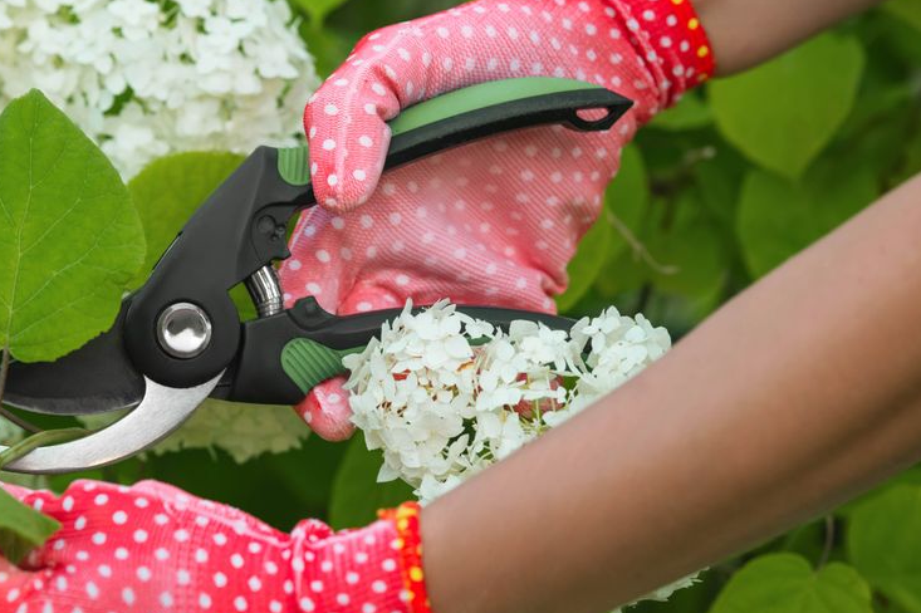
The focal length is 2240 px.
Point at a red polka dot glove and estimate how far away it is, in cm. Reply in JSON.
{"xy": [498, 179], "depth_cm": 68.0}
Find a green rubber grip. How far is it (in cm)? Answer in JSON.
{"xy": [480, 119], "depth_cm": 62.2}
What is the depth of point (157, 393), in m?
0.617
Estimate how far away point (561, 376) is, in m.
0.605
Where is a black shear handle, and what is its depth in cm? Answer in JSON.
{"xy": [287, 190], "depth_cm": 62.0}
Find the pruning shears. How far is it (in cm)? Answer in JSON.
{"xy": [241, 249], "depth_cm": 61.9}
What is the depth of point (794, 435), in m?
0.511
